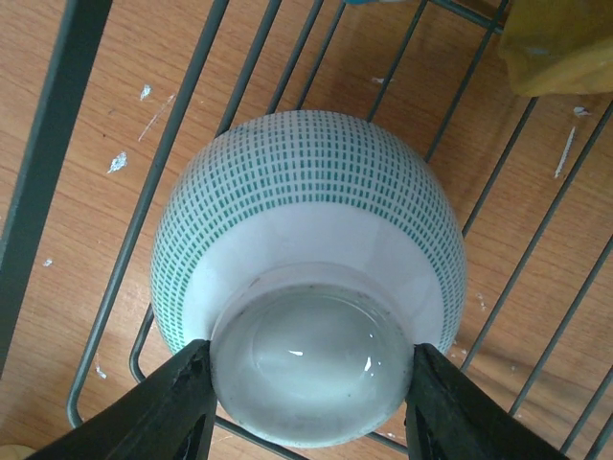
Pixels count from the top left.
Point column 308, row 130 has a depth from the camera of 9.8 cm.
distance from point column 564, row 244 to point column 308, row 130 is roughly 15.4 cm
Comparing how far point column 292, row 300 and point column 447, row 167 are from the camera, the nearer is point column 292, row 300.
